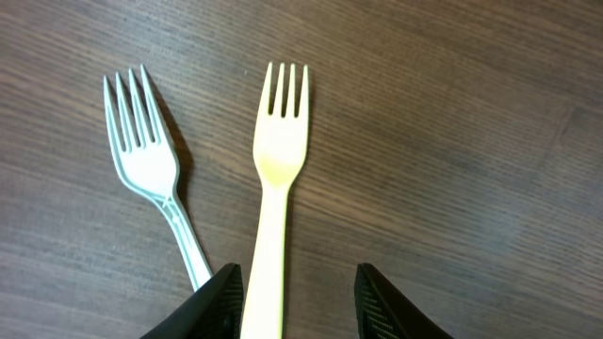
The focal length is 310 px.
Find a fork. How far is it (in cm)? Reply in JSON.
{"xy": [147, 166], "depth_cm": 14.1}
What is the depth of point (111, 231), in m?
0.158
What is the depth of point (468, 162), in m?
0.161
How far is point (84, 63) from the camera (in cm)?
14.5
